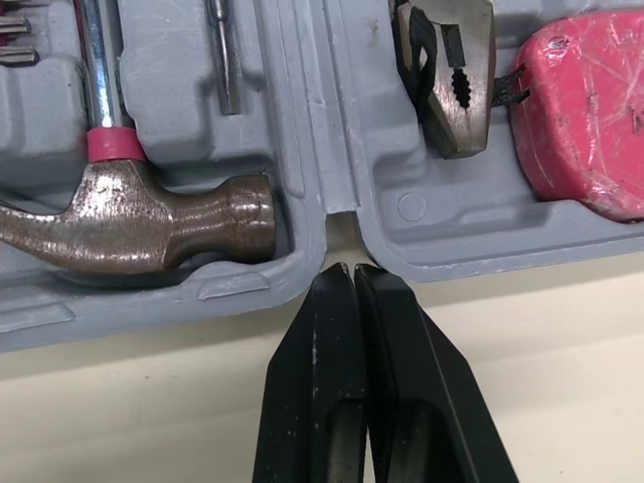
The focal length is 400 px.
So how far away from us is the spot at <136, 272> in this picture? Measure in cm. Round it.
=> From where the picture was taken, the spot at <136, 272> is about 9 cm away.
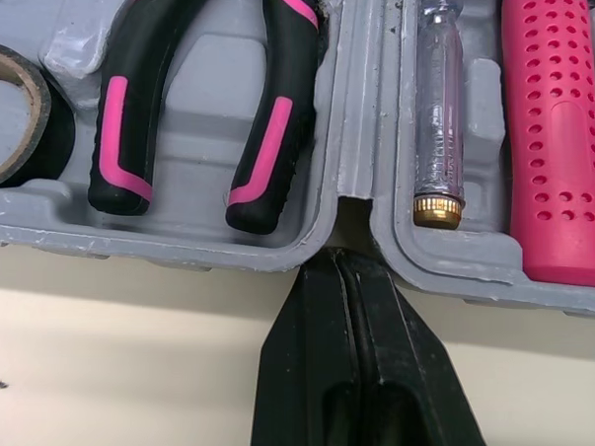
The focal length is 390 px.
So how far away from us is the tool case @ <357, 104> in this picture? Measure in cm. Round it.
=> From where the picture was taken, the tool case @ <357, 104> is about 9 cm away.
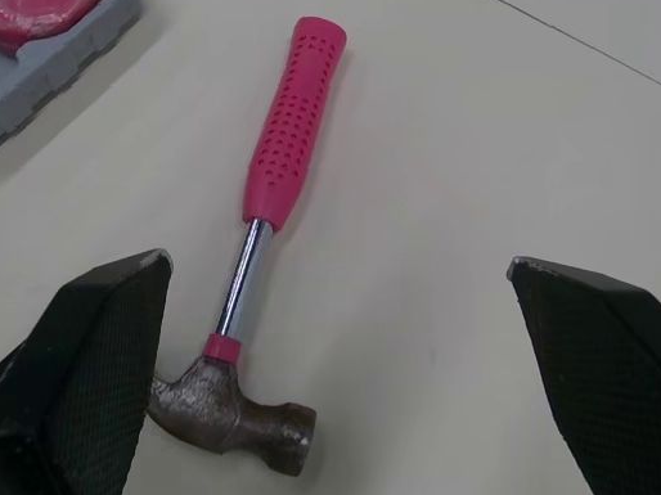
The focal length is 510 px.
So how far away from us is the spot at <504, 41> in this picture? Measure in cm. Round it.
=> From where the picture was taken, the spot at <504, 41> is about 25 cm away.
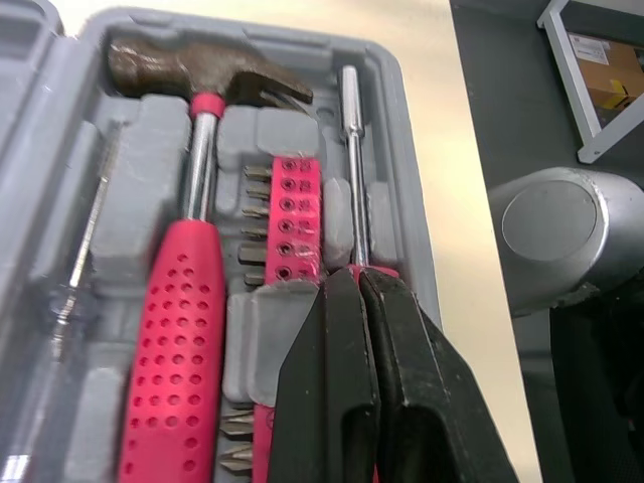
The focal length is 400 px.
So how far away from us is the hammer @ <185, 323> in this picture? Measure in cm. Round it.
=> From where the picture was taken, the hammer @ <185, 323> is about 10 cm away.
